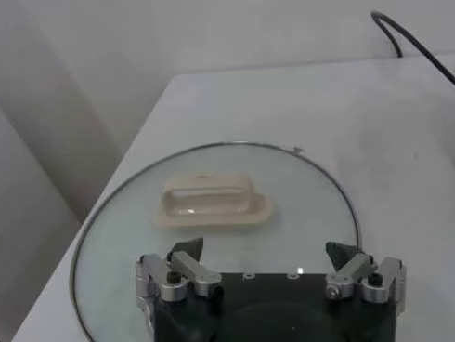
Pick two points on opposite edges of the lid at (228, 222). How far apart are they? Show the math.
True span ≈ 28.6 cm
Edges: (72, 281), (335, 182)
Span in pixels = √((335 - 72)² + (281 - 182)²) = 281 px
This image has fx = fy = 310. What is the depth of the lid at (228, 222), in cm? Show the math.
Distance from the camera = focal length · true span / span in pixels = 310 · 28.6 / 281 = 31.6 cm
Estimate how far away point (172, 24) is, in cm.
56.3
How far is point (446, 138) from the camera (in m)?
0.390
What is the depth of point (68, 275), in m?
0.293
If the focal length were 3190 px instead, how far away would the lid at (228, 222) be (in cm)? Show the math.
Distance from the camera = focal length · true span / span in pixels = 3190 · 28.6 / 281 = 324.7 cm
